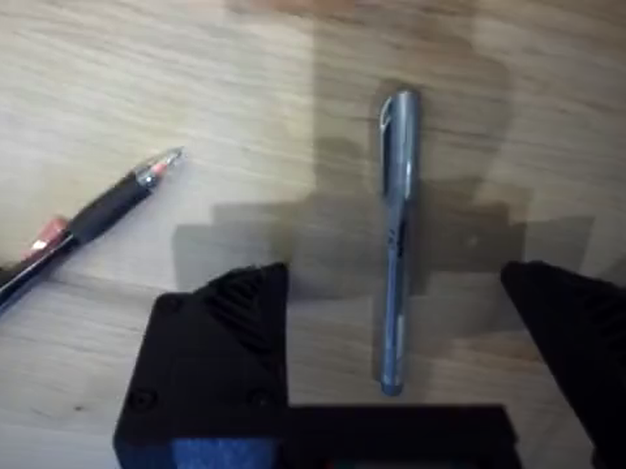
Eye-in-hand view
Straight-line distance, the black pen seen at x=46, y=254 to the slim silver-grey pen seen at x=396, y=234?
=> around 14.0 centimetres
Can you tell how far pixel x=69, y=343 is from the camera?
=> around 20.9 centimetres
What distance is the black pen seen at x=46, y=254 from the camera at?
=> around 18.2 centimetres
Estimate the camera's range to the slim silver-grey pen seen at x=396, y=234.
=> around 19.9 centimetres
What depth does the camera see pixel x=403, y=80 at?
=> around 17.9 centimetres
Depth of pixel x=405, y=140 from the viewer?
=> around 17.8 centimetres
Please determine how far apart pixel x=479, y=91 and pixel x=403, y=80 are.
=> around 3.0 centimetres
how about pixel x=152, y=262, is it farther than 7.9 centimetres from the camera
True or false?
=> true
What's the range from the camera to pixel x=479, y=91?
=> around 18.4 centimetres
